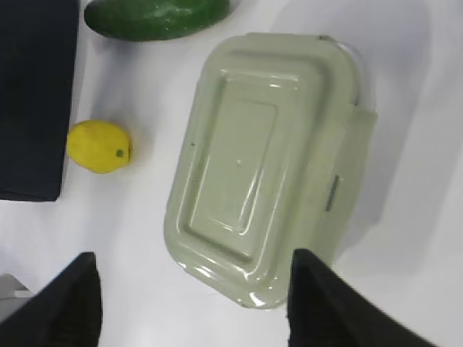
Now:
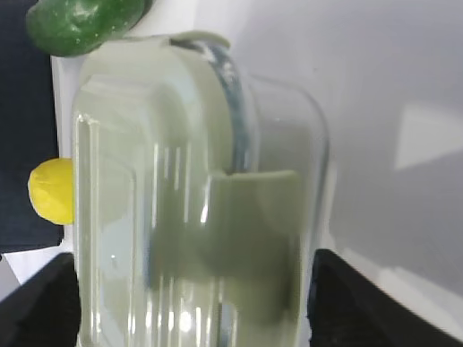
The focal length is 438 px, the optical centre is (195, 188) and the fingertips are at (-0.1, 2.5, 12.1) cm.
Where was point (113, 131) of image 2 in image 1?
[257, 84]
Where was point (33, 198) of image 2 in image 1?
[73, 146]
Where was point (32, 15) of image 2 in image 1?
[115, 2]
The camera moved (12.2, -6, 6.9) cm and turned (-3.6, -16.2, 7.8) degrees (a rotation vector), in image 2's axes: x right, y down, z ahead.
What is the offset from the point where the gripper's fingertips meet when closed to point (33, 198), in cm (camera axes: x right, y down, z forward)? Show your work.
Match in image 1: (73, 146)
Lens distortion: small
Without the rotation = (73, 146) rotated by (3.6, 16.2, -7.8) degrees = (193, 128)
Shift in x = 193 - 33 = 160 px
Pixels from centre = 193 - 195 = -2 px
Depth = (focal length · move right - pixels from centre · move ahead) / shift = (438 · 12.2 - (-2) · 6.9) / 160 = (5343.6 - (-13.8)) / 160 = 5357.4 / 160 = 33.5 cm
Right of the camera = (x - centre x) · depth / focal length = (33 - 195) · 33.5 / 438 = -12.4 cm
Down from the camera = (y - centre y) · depth / focal length = (198 - 188) · 33.5 / 438 = 0.8 cm
Offset = (right, down, depth) - fingertips = (-12.4, 0.8, 33.5) - (-0.1, 2.5, 12.1) = (-12.3, -1.7, 21.4) cm
Would the fingertips close on that exact spot? no
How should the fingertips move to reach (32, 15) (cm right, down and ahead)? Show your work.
Match in image 1: (115, 2)
Lens distortion: small
Without the rotation = (115, 2) rotated by (3.6, 16.2, -7.8) degrees = (212, -23)
Shift in x = 212 - 32 = 180 px
Pixels from centre = 212 - 195 = 17 px
Depth = (focal length · move right - pixels from centre · move ahead) / shift = (438 · 12.2 - 17 · 6.9) / 180 = (5343.6 - 117.3) / 180 = 5226.3 / 180 = 29.0 cm
Right of the camera ≈ -10.7 cm
Down from the camera ≈ -11.3 cm
Offset = (right, down, depth) - fingertips = (-10.7, -11.3, 29.0) - (-0.1, 2.5, 12.1) = (-10.6, -13.8, 16.9) cm
Would the fingertips close on that exact spot? no
